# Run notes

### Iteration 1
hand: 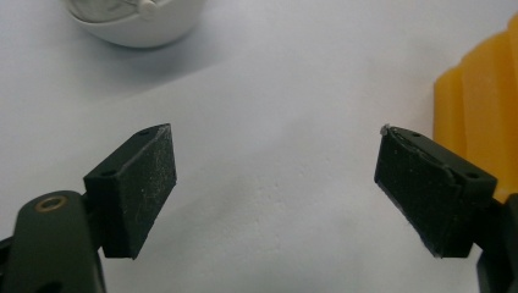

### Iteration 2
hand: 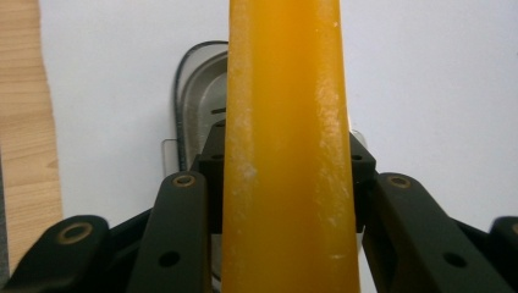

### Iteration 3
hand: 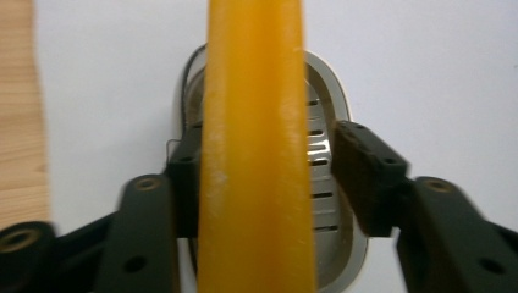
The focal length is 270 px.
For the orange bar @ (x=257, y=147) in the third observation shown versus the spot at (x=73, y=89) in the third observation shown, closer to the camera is the orange bar @ (x=257, y=147) in the third observation shown.
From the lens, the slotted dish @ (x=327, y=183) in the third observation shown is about 12.0 cm away.
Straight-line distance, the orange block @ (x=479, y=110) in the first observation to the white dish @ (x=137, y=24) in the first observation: 19.5 cm.
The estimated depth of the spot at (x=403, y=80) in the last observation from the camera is 19.7 cm.
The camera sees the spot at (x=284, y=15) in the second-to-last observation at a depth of 8.0 cm.
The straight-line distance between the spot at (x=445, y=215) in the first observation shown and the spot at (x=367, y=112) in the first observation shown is 11.8 cm.
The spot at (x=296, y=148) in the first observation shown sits 16.1 cm from the camera.
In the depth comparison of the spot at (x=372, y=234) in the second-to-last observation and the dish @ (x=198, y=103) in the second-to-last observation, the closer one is the spot at (x=372, y=234) in the second-to-last observation.
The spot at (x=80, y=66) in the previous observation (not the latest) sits 17.6 cm from the camera.
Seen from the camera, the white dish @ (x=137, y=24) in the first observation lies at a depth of 14.0 cm.
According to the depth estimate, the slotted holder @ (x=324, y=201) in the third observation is 12.2 cm from the camera.
